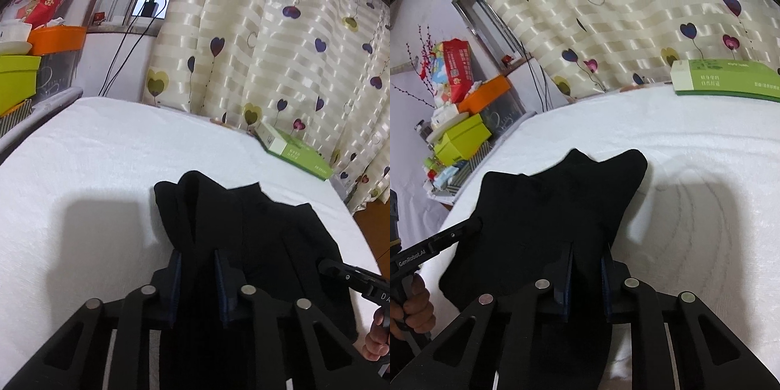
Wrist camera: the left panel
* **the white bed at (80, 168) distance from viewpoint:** 7 in
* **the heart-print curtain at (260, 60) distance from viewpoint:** 15 in
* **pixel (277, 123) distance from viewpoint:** 20 in
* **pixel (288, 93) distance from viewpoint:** 17 in
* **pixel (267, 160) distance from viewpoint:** 14 in
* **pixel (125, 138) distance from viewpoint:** 10 in
